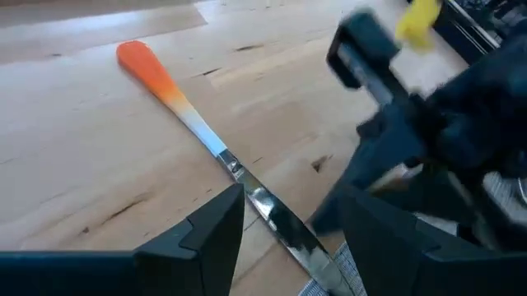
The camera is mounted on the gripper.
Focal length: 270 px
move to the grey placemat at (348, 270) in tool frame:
43 millimetres to the right, 74 millimetres down, 36 millimetres forward
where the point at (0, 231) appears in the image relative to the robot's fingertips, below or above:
below
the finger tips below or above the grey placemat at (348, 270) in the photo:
above
